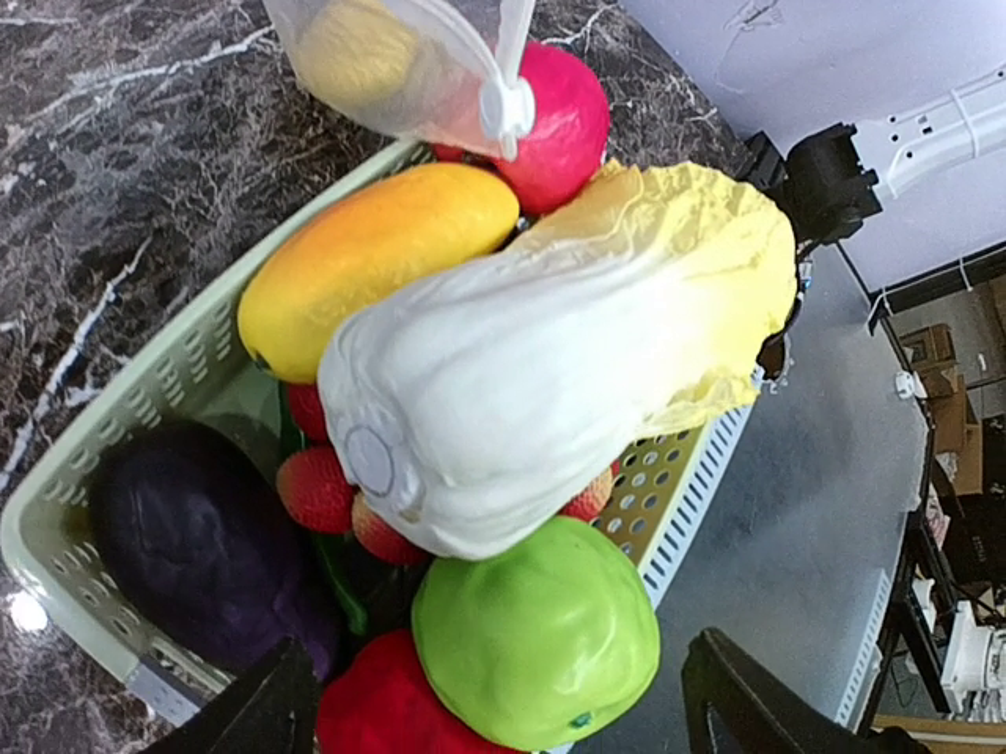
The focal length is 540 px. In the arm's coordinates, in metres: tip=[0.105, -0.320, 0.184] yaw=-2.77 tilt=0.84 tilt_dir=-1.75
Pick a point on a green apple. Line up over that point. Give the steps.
Green apple: at (536, 635)
Spot straight below the gripper: (339, 591)
Error right in the image: about 0.028 m
Error up in the image: about -0.002 m
Image right, in the arm's axes = (cos(yaw), sin(yaw)) = (cos(-2.77), sin(-2.77)) = (-0.932, -0.363)
Image up, in the arm's axes = (-sin(yaw), cos(yaw)) = (0.363, -0.932)
Move = error right * image right + error up * image up = 0.028 * (-0.932, -0.363) + (-0.002) * (0.363, -0.932) = (-0.027, -0.008) m
New position = tip + move = (0.105, -0.320) + (-0.027, -0.008) = (0.078, -0.328) m
Length of the move = sqrt((-0.027)^2 + (-0.008)^2) = 0.028 m
Lined up before moving (within 0.02 m)? 0.028 >= 0.02, so no
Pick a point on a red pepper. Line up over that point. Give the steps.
Red pepper: at (382, 707)
Spot straight below the gripper: (339, 591)
Error right in the image: about 0.004 m
Error up in the image: about -0.037 m
Image right, in the arm's axes = (cos(yaw), sin(yaw)) = (cos(-2.77), sin(-2.77)) = (-0.932, -0.363)
Image up, in the arm's axes = (-sin(yaw), cos(yaw)) = (0.363, -0.932)
Move = error right * image right + error up * image up = 0.004 * (-0.932, -0.363) + (-0.037) * (0.363, -0.932) = (-0.017, 0.033) m
New position = tip + move = (0.105, -0.320) + (-0.017, 0.033) = (0.088, -0.287) m
Length of the move = sqrt((-0.017)^2 + 0.033^2) = 0.037 m
Lined up before moving (within 0.02 m)? 0.037 >= 0.02, so no
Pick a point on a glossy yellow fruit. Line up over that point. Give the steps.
Glossy yellow fruit: at (428, 219)
Spot straight below the gripper: (339, 591)
Error right in the image: about 0.008 m
Error up in the image: about 0.130 m
Image right, in the arm's axes = (cos(yaw), sin(yaw)) = (cos(-2.77), sin(-2.77)) = (-0.932, -0.363)
Image up, in the arm's axes = (-sin(yaw), cos(yaw)) = (0.363, -0.932)
Move = error right * image right + error up * image up = 0.008 * (-0.932, -0.363) + 0.130 * (0.363, -0.932) = (0.040, -0.124) m
New position = tip + move = (0.105, -0.320) + (0.040, -0.124) = (0.145, -0.444) m
Length of the move = sqrt(0.040^2 + (-0.124)^2) = 0.130 m
Lined up before moving (within 0.02 m)? 0.130 >= 0.02, so no
